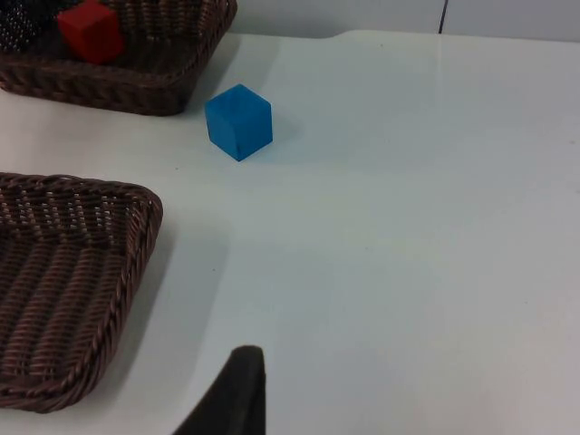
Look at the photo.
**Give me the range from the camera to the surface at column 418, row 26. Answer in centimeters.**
72.2

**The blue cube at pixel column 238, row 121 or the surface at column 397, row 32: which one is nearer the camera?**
blue cube at pixel column 238, row 121

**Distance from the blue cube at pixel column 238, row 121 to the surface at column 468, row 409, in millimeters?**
325

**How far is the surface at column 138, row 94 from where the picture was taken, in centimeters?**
58.7

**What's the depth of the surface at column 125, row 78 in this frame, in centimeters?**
56.1

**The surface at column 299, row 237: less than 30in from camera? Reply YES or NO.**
YES.

